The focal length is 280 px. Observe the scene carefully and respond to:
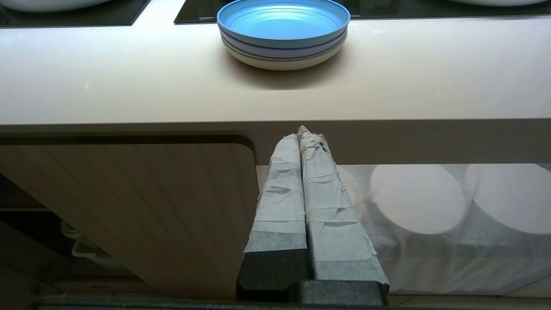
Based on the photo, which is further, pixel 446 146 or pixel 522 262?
pixel 522 262

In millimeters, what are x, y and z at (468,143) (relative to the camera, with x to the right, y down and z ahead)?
(249, -13, 359)

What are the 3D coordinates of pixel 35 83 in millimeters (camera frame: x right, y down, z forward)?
(-347, -100, 391)

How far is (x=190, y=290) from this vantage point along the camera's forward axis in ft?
2.954

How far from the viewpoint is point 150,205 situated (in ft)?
1.596

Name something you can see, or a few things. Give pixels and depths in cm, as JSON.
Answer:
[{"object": "closed cabinet door", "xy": [128, 202], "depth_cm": 48.1}]

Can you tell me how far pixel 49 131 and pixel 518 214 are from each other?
3.328 ft

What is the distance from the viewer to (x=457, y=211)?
0.696m

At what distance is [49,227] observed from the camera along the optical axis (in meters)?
0.922

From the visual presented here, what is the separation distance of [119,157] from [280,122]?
235 mm

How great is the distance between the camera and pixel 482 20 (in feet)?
1.598

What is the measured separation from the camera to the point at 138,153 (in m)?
0.378

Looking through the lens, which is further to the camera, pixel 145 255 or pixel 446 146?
pixel 145 255

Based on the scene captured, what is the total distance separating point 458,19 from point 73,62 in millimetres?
653

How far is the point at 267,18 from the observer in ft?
1.515

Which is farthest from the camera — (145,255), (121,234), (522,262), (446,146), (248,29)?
(522,262)

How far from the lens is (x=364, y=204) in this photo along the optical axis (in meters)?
0.708

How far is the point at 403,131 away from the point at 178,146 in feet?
0.938
